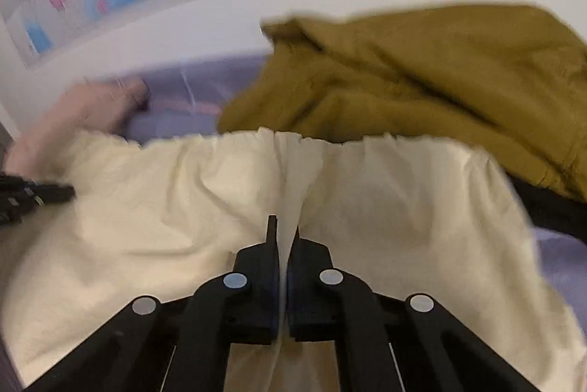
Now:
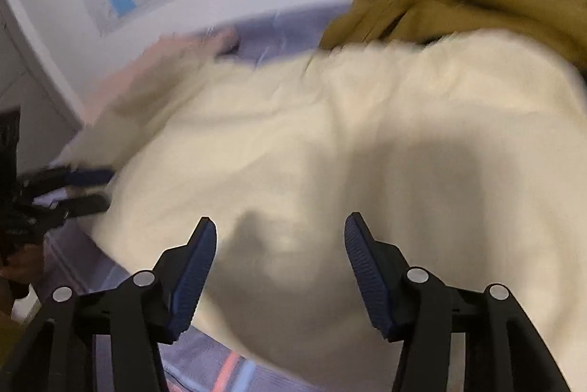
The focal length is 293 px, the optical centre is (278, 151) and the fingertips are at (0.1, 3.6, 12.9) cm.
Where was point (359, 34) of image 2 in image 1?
[265, 119]
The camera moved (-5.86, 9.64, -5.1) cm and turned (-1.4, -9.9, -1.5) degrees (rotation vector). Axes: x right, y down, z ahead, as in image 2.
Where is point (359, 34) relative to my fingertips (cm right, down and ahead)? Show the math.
In image 1: (265, 119)
Lens distortion: too large to triangulate
Estimated depth ≈ 29.3 cm
Right of the camera ≈ 8.9 cm
Down from the camera ≈ -12.6 cm
Offset = (right, down, depth) − fingertips = (8.9, -12.6, 29.3) − (0.1, 3.6, 12.9) = (8.8, -16.2, 16.4) cm
Between the fingers? no
